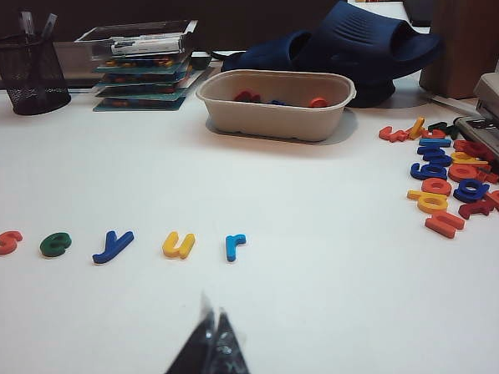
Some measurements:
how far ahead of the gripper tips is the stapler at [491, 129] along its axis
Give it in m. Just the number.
0.322
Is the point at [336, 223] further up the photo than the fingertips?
yes
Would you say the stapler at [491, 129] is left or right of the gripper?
right
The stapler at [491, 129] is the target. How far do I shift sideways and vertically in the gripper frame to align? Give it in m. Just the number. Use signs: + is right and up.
0.265, -0.096
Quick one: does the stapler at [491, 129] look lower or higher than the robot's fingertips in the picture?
higher
